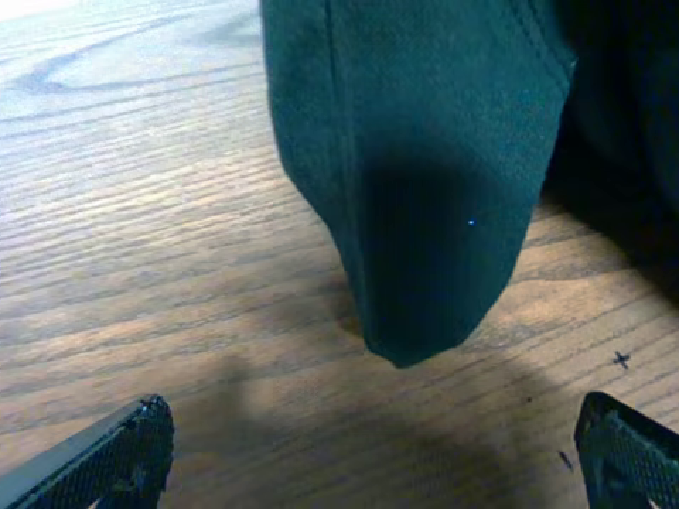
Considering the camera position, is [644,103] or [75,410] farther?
[75,410]

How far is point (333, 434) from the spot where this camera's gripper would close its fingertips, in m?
0.05

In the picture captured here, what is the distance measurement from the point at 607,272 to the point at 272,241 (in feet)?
0.41

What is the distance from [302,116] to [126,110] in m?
0.20

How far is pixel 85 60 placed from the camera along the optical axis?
0.29 meters

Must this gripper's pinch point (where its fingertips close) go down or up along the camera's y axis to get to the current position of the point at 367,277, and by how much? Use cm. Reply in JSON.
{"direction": "up", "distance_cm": 2.9}

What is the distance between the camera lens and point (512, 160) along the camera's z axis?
8.1 centimetres

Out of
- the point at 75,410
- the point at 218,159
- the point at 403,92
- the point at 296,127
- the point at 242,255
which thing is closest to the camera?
the point at 403,92

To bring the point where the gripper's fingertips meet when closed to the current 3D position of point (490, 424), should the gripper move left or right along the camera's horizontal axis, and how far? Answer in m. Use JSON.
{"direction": "right", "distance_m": 0.040}

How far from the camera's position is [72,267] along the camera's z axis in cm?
18.8

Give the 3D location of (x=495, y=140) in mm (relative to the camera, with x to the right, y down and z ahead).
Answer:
(27, -20, 78)

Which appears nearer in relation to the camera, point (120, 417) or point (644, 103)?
point (120, 417)

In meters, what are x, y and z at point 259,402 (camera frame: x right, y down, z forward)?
(-0.025, 0.047, 0.147)

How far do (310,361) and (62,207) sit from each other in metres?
0.14

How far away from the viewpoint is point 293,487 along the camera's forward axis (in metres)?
0.13

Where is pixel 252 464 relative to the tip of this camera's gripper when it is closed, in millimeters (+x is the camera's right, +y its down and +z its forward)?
(-30, 28, 40)

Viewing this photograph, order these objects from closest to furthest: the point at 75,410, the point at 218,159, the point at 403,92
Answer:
the point at 403,92, the point at 75,410, the point at 218,159

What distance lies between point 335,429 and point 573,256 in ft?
0.35

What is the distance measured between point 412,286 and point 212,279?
104mm

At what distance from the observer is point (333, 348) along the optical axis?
0.15 metres

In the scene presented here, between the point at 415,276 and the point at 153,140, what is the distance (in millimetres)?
186

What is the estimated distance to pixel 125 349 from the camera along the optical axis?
163mm

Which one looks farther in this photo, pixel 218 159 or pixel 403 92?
pixel 218 159

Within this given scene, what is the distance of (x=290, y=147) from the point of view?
3.94 inches

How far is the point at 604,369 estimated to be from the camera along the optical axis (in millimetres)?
139

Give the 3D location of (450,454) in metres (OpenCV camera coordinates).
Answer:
(0.032, 0.058, 0.131)

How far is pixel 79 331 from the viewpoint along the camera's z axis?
0.557ft
